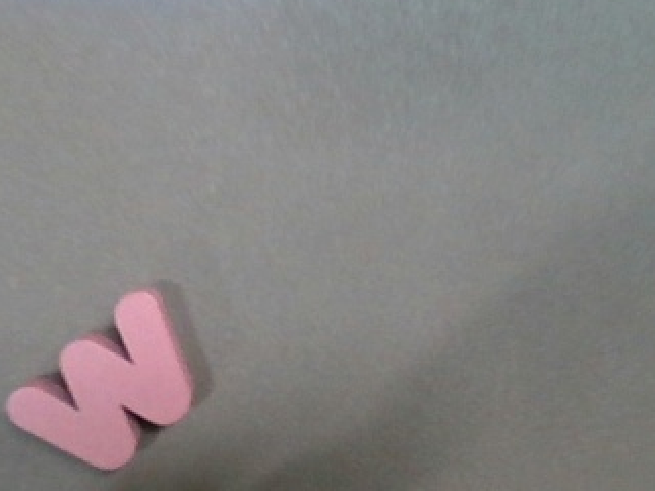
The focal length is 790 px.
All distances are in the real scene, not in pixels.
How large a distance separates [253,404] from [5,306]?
5.3 centimetres

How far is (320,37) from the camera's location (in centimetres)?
15.1

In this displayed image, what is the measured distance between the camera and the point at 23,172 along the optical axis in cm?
14.8

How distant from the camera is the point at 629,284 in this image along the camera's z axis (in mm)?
159

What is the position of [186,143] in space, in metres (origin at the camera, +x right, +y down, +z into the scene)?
(-0.027, -0.019, 0.150)

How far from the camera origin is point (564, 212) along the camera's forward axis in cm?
15.7

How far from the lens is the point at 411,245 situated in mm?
155

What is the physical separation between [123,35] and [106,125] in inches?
0.65

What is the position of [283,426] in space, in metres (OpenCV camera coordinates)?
(-0.009, 0.036, 0.155)

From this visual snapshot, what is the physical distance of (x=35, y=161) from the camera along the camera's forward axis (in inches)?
5.82

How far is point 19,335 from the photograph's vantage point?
15.0cm

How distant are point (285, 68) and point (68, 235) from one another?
0.171 feet

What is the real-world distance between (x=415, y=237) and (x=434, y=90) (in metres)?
0.027

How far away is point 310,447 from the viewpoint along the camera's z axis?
15.6 cm

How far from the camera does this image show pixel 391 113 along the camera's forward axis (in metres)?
0.153

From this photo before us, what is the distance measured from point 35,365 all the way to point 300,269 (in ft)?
0.183

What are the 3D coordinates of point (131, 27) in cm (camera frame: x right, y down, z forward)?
(-3.7, -4.0, 14.8)

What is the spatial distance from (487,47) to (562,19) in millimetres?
15
